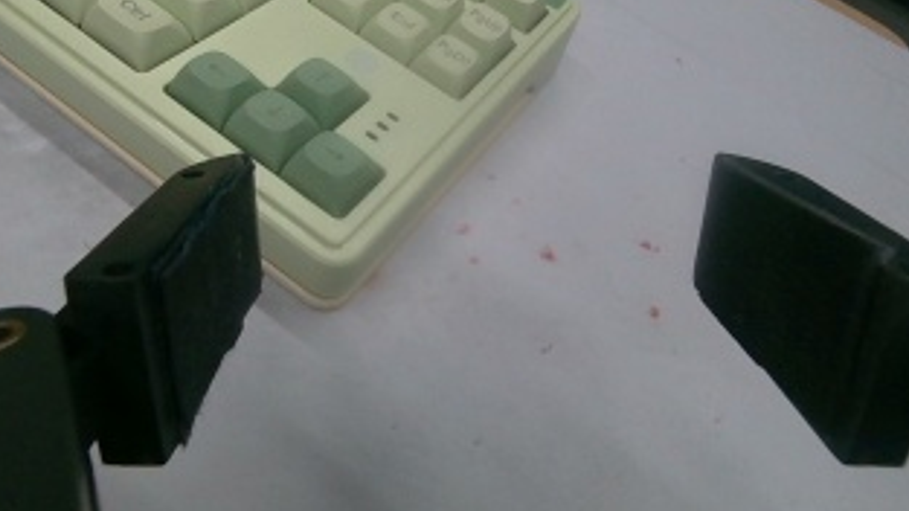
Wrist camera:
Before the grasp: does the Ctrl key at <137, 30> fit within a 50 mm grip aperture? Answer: yes
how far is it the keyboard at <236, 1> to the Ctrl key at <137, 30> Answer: It's about 33 mm.
